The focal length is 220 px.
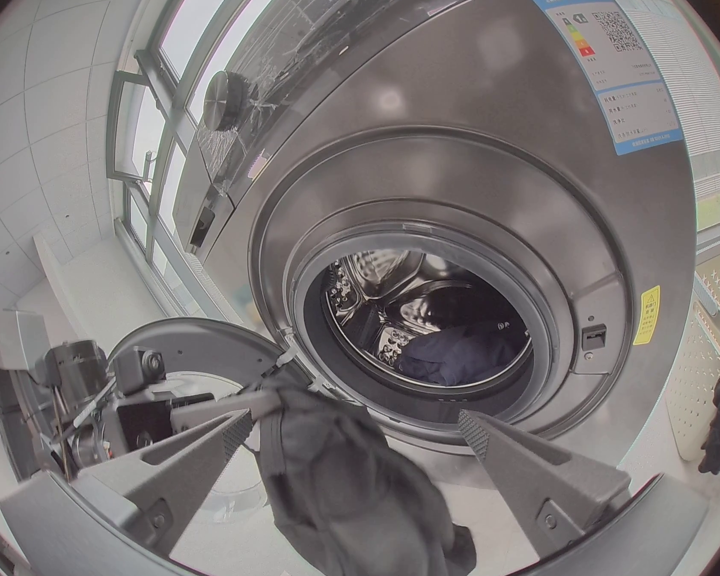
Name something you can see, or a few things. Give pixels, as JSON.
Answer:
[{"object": "garment", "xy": [350, 494]}]

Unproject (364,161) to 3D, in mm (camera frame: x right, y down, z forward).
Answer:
(4, -91, 149)

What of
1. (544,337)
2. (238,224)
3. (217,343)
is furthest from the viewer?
(217,343)

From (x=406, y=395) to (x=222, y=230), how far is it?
0.39 m

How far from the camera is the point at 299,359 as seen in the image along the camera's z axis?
36.1 cm

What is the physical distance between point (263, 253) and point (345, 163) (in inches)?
6.20

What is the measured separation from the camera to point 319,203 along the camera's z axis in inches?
7.41

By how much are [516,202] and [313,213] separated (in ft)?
0.53

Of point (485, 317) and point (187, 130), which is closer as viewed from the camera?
point (485, 317)

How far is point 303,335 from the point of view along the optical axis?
31.6 cm

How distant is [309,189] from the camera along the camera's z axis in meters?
0.18

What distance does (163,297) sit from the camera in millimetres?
2775

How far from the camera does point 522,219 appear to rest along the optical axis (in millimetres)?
123

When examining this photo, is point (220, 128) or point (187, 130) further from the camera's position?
point (187, 130)

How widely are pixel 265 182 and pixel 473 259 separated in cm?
19.0

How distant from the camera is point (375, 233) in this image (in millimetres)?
177

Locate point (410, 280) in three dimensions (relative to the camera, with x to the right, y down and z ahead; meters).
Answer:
(0.120, -0.018, 0.523)

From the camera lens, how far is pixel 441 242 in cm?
15.4
